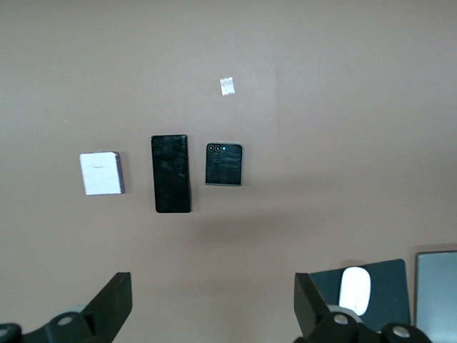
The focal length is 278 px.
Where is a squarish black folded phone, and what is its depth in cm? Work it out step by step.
Location: (223, 163)
Edges: (222, 185), (224, 144)
Apparent size = √((224 − 222)² + (185 − 144)²) = 41 px
Real size ≈ 8.3 cm
Depth = focal length × real size ÷ apparent size = 278 × 8.3 ÷ 41 = 56.3 cm
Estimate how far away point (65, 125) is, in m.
0.55
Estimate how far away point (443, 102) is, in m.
0.52
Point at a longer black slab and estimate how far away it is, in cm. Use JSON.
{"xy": [171, 174], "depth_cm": 55.3}
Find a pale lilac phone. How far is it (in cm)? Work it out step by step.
Location: (100, 174)
Edges: (99, 152), (104, 195)
Apparent size = √((104 − 99)² + (195 − 152)²) = 43 px
Real size ≈ 8.6 cm
Depth = focal length × real size ÷ apparent size = 278 × 8.6 ÷ 43 = 55.6 cm
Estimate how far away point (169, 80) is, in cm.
53.0
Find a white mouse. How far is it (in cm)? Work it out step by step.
Location: (355, 288)
Edges: (339, 289), (370, 292)
Apparent size = √((370 − 339)² + (292 − 289)²) = 31 px
Real size ≈ 6.3 cm
Depth = focal length × real size ÷ apparent size = 278 × 6.3 ÷ 31 = 56.5 cm
